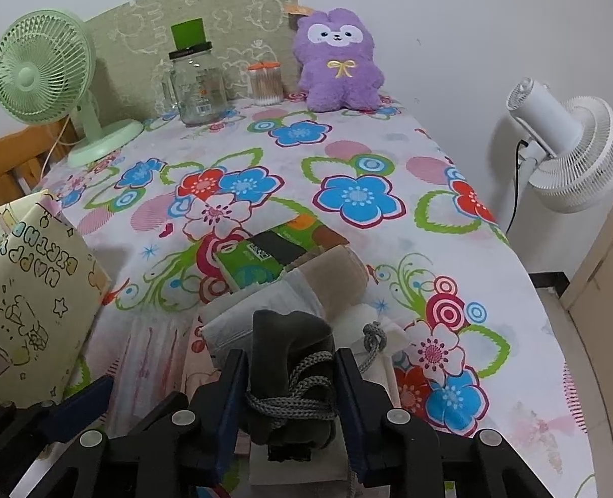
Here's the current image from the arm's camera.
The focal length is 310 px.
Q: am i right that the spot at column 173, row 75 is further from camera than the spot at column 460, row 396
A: yes
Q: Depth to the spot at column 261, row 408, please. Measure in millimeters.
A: 92 millimeters
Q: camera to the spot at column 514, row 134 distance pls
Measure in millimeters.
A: 612 millimeters
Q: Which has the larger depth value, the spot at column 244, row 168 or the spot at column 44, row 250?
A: the spot at column 244, row 168
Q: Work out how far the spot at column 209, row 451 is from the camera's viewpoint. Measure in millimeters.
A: 59 millimeters
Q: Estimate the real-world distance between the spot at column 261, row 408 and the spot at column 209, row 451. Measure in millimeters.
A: 35 millimeters
